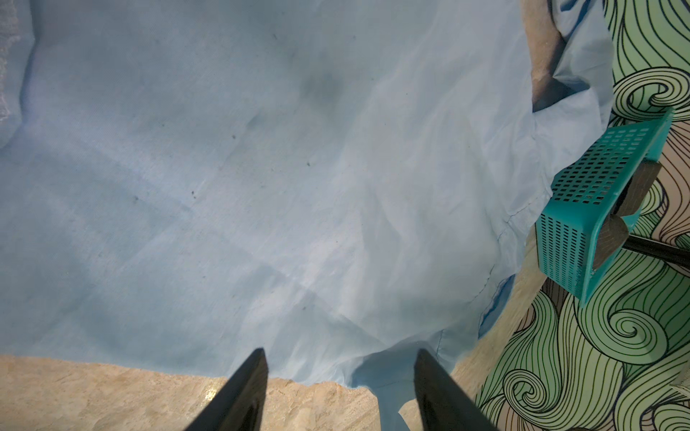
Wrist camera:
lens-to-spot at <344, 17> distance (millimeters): 173
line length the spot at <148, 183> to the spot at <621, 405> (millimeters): 1036
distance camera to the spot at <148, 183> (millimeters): 142
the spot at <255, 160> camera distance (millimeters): 170
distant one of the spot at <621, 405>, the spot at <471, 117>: spot at <621, 405>
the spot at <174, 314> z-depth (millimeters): 174
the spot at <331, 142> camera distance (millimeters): 197
